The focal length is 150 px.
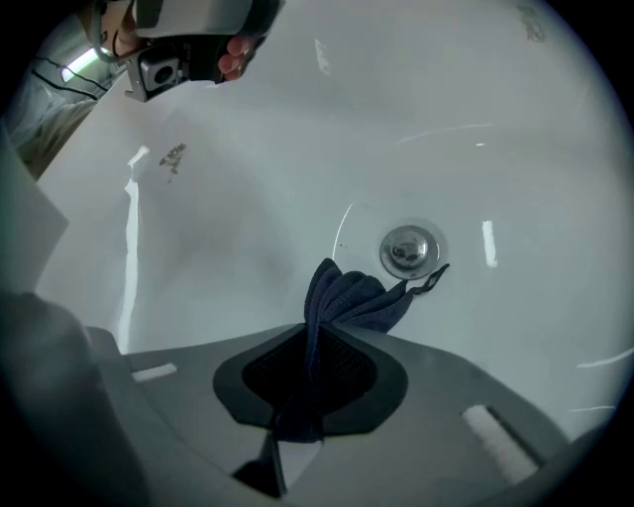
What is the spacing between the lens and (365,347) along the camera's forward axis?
6.6 cm

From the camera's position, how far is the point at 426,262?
0.455 feet

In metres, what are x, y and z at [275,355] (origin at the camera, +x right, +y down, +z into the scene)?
(-0.022, 0.057, 0.070)

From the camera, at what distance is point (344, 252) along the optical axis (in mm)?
180

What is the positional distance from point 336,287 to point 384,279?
0.240 feet

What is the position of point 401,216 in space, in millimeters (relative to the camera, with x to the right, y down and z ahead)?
(105, -43, 169)

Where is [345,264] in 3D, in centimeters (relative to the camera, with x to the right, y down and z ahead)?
(3.3, 1.6, 17.6)

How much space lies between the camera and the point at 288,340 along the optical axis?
8.3 cm

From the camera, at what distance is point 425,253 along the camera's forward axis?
0.143 metres

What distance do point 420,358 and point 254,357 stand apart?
7.8 centimetres

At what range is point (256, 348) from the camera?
6.8cm

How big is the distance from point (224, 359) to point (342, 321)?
0.081 m

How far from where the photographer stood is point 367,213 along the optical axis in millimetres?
182

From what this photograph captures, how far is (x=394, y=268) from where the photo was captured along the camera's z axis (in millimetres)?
155

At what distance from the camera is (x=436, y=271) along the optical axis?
0.424ft

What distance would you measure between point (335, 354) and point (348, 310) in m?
0.036
